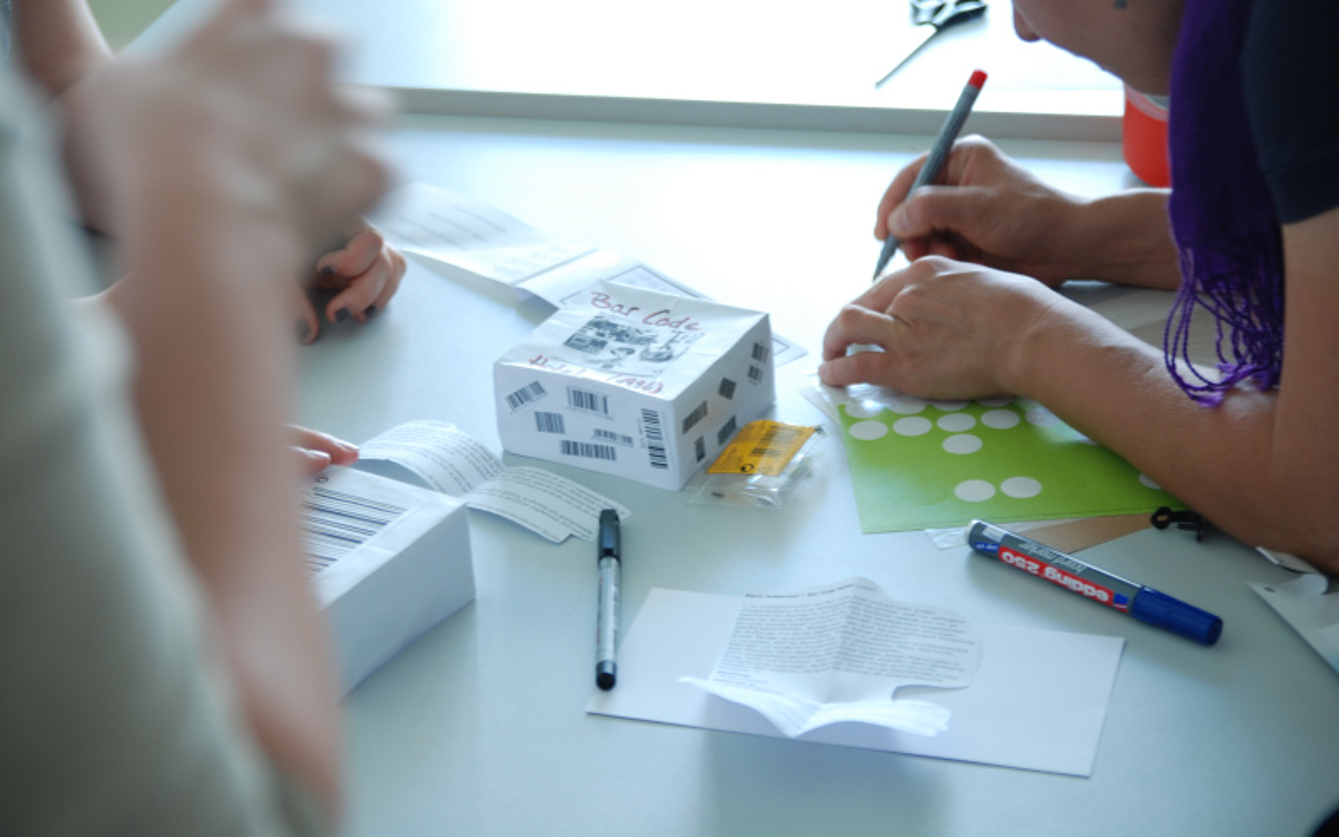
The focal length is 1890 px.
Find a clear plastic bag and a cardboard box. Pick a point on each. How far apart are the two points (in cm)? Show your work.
Clear plastic bag: pixel (759, 466), depth ~ 103.2 cm
Cardboard box: pixel (635, 382), depth ~ 101.9 cm
Offset in the image plane ~ 8.1 cm
Depth offset = 103.2 - 101.9 = 1.3 cm
Straight-line distance = sqrt(offset in the image plane**2 + depth offset**2) = sqrt(8.1**2 + 1.3**2) = 8.2 cm
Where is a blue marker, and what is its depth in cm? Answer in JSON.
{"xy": [1095, 585], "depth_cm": 92.0}
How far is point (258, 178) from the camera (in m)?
0.609
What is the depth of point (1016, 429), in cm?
105.8
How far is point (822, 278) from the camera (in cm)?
122.9
